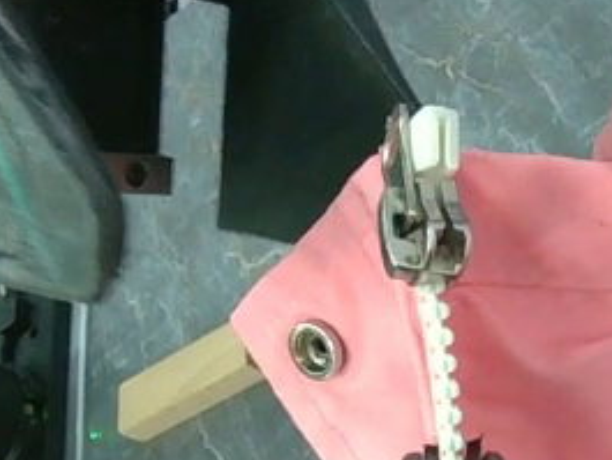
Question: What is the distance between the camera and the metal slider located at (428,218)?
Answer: That's 131 millimetres.

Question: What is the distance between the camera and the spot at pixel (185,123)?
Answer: That's 533 millimetres.

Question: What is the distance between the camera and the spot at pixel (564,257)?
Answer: That's 160 millimetres.

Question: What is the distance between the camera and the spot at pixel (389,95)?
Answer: That's 200 millimetres.

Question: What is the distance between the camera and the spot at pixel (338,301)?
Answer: That's 165 millimetres.

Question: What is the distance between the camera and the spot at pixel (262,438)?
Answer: That's 391 millimetres.

